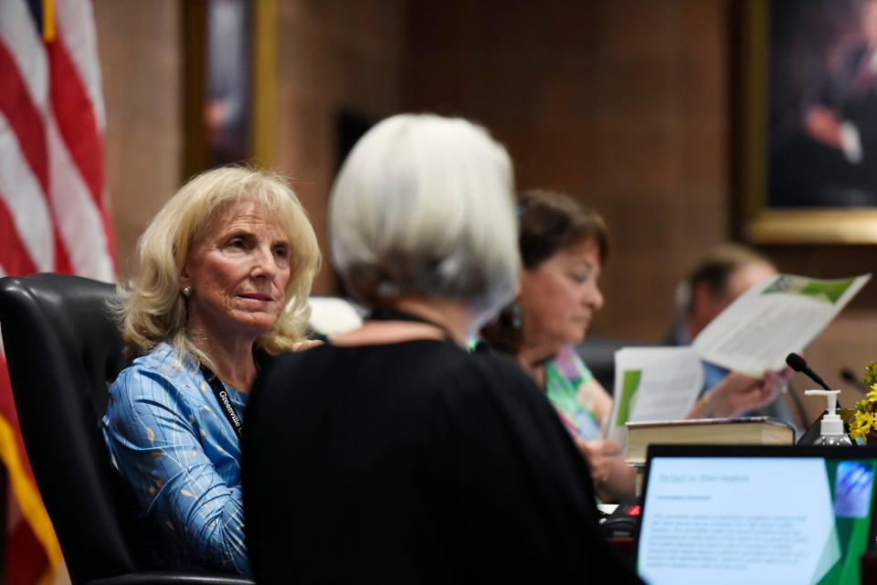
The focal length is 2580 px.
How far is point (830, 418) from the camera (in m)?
4.555
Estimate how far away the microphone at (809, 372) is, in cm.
485.2
